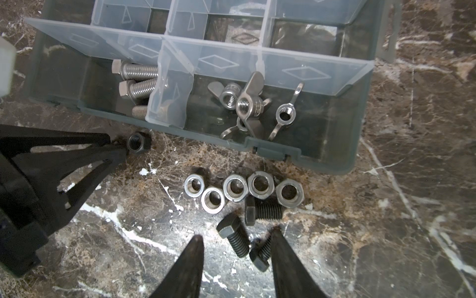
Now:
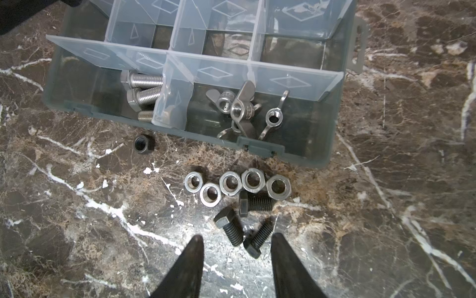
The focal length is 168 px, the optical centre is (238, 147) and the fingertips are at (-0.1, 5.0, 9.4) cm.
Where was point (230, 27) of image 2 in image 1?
[236, 10]
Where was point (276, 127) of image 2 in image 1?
[288, 125]
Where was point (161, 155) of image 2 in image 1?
[158, 155]
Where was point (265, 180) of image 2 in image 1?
[275, 185]
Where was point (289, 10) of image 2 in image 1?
out of view
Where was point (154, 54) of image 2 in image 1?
[147, 39]
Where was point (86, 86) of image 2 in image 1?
[75, 78]
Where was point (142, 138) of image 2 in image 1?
[137, 136]
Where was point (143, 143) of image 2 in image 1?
[138, 141]
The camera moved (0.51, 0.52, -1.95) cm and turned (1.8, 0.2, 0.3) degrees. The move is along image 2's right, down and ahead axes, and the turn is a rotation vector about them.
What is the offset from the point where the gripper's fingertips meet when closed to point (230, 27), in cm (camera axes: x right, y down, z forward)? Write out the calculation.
Match in image 1: (236, 10)
Lens distortion: small
Without the rotation = (236, 10) rotated by (-1.8, -0.2, -0.3) degrees = (235, 19)
Parallax in y = 19 - 27 = -8 px, too small to triangulate
Depth by eye: about 19.4 cm
Right of the camera: about -0.9 cm
Down from the camera: about -13.0 cm
Offset = (right, down, depth) - fingertips = (-0.9, -13.0, 19.4) - (-0.1, 5.0, 9.4) = (-0.8, -18.0, 10.0) cm
Between the fingers? no
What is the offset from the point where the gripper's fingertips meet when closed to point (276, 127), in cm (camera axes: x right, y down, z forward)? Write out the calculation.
Match in image 1: (288, 125)
Lens distortion: small
Without the rotation = (288, 125) rotated by (-1.8, -0.2, -0.3) degrees = (287, 130)
Parallax in x = 287 - 276 = 11 px
Pixels from centre = 287 - 238 = 49 px
Depth = (focal length * move right - pixels from centre * move ahead) / parallax = (168 * 0.51 - 49 * (-1.95)) / 11 = (85.68 - (-95.55)) / 11 = 181.23 / 11 = 16.5 cm
Right of the camera: about 3.8 cm
Down from the camera: about -1.8 cm
Offset = (right, down, depth) - fingertips = (3.8, -1.8, 16.5) - (-0.1, 5.0, 9.4) = (3.9, -6.8, 7.1) cm
Between the fingers? no
